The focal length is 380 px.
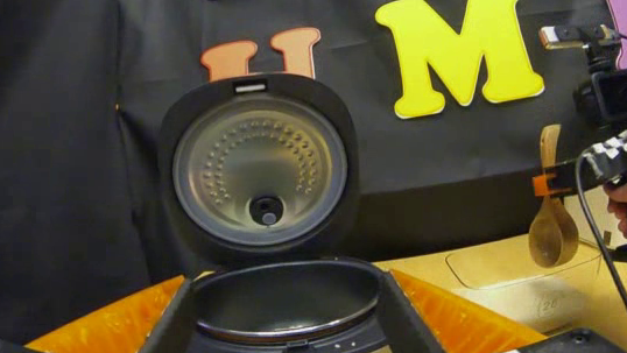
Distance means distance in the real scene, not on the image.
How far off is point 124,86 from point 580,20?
3.847 feet

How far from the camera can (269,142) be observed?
39.4cm

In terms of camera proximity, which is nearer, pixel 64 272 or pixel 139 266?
pixel 64 272

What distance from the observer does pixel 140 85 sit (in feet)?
2.975

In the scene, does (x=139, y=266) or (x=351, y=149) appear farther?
(x=139, y=266)

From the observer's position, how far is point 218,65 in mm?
880

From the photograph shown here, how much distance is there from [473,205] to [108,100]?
97.8cm

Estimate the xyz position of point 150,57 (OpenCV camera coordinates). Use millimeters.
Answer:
(-454, -366, 906)

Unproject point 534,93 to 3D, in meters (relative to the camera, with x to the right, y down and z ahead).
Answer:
(0.459, -0.174, 0.646)

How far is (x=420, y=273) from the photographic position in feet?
2.266

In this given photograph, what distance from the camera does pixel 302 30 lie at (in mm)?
806

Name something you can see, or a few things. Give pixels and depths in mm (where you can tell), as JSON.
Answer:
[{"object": "wooden spoon", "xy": [552, 232]}, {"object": "orange mat", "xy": [106, 331], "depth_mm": 97}, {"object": "clear shallow box", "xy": [520, 290]}]

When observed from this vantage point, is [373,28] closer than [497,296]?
No

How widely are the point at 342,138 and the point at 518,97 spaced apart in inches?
19.33

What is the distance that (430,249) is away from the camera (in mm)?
802

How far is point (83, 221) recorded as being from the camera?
0.818 meters

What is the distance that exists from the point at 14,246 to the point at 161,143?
26.38 inches

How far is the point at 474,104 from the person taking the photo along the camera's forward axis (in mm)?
697
